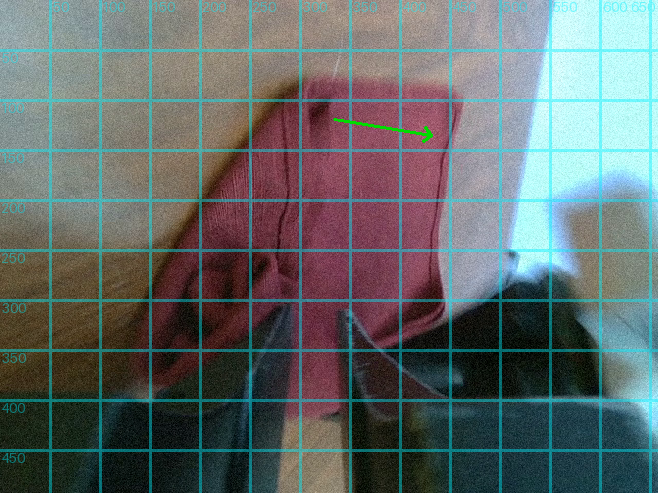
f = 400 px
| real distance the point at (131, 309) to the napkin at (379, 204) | 16.2 centimeters |
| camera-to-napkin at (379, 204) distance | 25.3 centimeters |
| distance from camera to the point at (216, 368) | 8.8 centimeters |
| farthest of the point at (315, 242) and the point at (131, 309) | The point at (315, 242) |
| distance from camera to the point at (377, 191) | 24.7 centimeters |
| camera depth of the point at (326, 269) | 22.0 centimeters |
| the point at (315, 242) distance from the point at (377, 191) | 6.3 centimeters |
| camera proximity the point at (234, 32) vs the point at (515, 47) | The point at (234, 32) |
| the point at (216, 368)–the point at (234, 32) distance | 11.5 centimeters |
